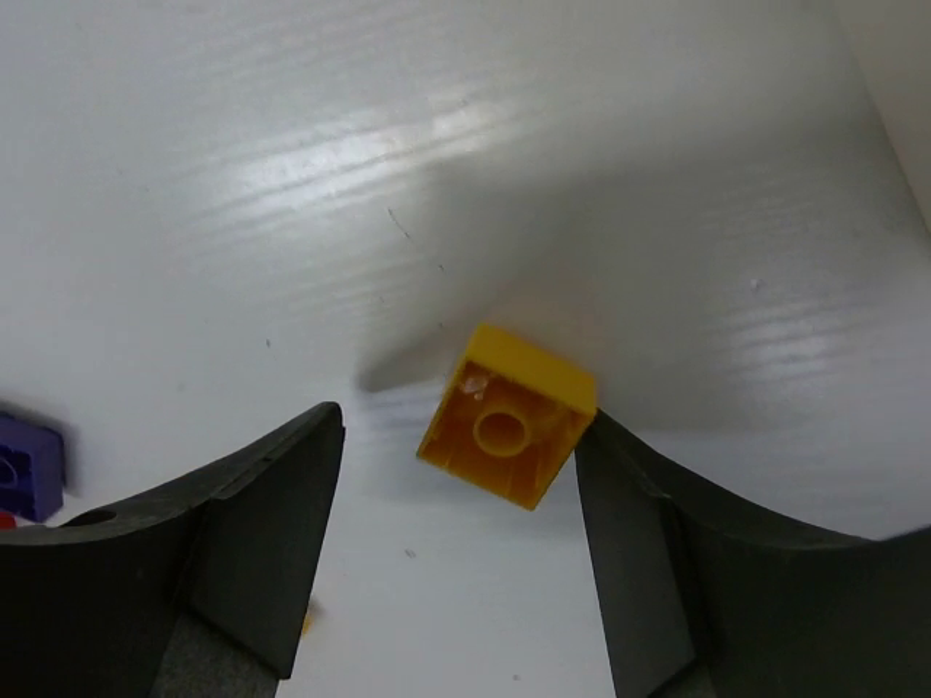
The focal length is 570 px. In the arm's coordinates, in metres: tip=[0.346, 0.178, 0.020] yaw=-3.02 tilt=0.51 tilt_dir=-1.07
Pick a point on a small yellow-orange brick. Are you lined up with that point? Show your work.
Small yellow-orange brick: pixel (506, 432)
Spot straight below the gripper: (456, 418)
Gap right in the image ≈ 0.016 m
Gap up in the image ≈ 0.005 m (as if seen from straight overhead; perspective puts the point's pixel below the landing spot)
Image right, in the arm's axes = (cos(yaw), sin(yaw)) = (cos(-3.02), sin(-3.02)) = (-0.993, -0.121)
Image up, in the arm's axes = (-sin(yaw), cos(yaw)) = (0.121, -0.993)
Move = gap right · image right + gap up · image up = 0.016 · (-0.993, -0.121) + 0.005 · (0.121, -0.993) = (-0.015, -0.007) m
New position = tip + move = (0.346, 0.178) + (-0.015, -0.007) = (0.331, 0.171) m
Length of the move = √((-0.015)² + (-0.007)²) = 0.017 m
Lined up (within 0.02 m)? 0.017 < 0.02, so yes
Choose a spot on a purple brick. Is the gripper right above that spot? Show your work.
Purple brick: pixel (29, 466)
Spot straight below the gripper: (456, 418)
Gap right in the image ≈ -0.135 m
Gap up in the image ≈ -0.028 m
Image right, in the arm's axes = (cos(yaw), sin(yaw)) = (cos(-3.02), sin(-3.02)) = (-0.993, -0.121)
Image up, in the arm's axes = (-sin(yaw), cos(yaw)) = (0.121, -0.993)
Move = gap right · image right + gap up · image up = -0.135 · (-0.993, -0.121) + (-0.028) · (0.121, -0.993) = (0.131, 0.044) m
New position = tip + move = (0.346, 0.178) + (0.131, 0.044) = (0.477, 0.222) m
Length of the move = √(0.131² + 0.044²) = 0.138 m
Lined up (within 0.02 m)? 0.138 ≥ 0.02, so no
